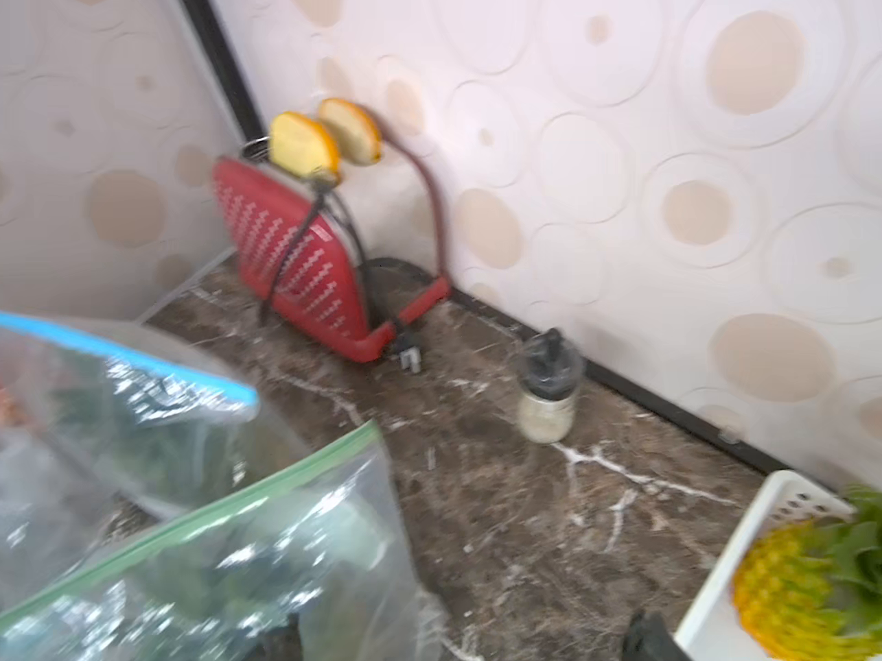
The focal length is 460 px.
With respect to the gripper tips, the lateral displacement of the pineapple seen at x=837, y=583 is 245 mm right.
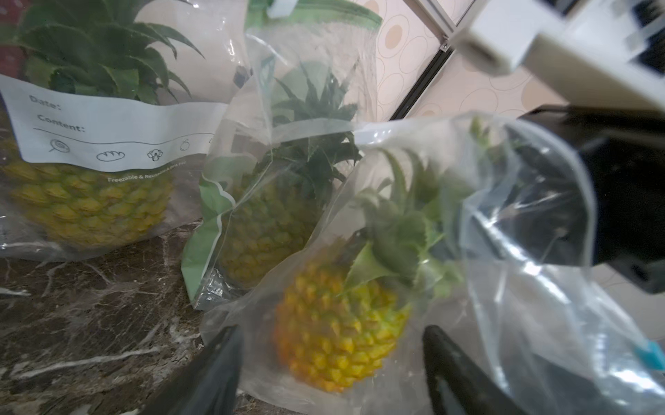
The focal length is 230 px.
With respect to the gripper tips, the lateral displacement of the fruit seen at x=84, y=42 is 132 mm left.
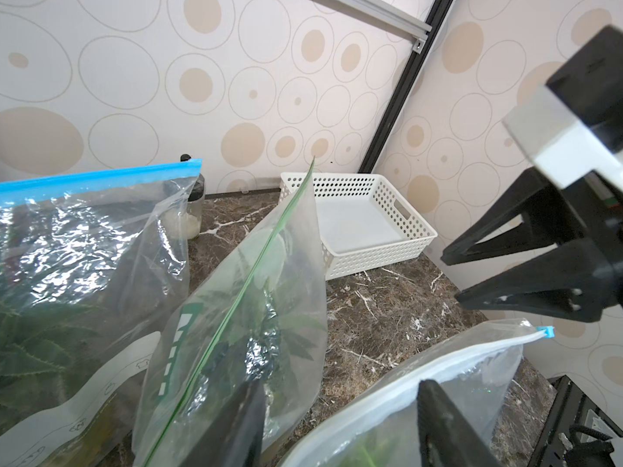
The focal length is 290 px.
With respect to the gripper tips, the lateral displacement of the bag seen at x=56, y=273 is 160 mm left.
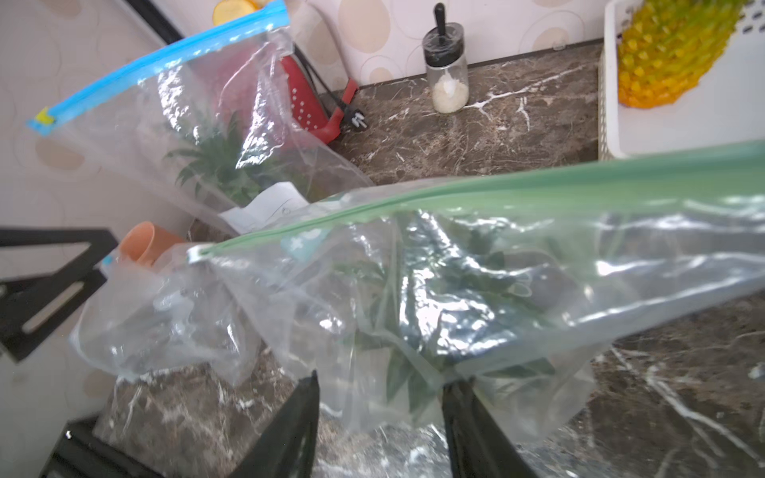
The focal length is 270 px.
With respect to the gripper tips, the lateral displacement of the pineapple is 314 mm right.
